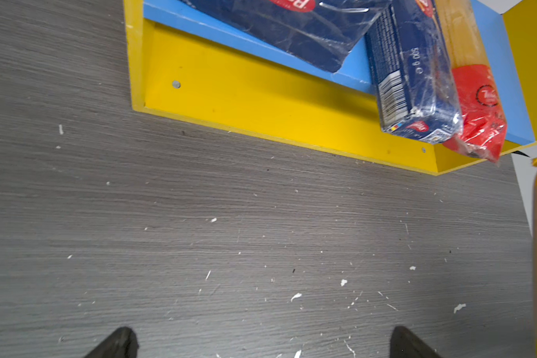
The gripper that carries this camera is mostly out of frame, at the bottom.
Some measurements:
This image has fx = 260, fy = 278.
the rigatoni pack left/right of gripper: right
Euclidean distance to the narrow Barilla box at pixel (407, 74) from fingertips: 22cm
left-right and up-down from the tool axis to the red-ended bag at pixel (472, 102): 20cm to the right / 5cm up
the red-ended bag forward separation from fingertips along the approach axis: 19cm
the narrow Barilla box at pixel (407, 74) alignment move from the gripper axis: 13cm to the right / 7cm up
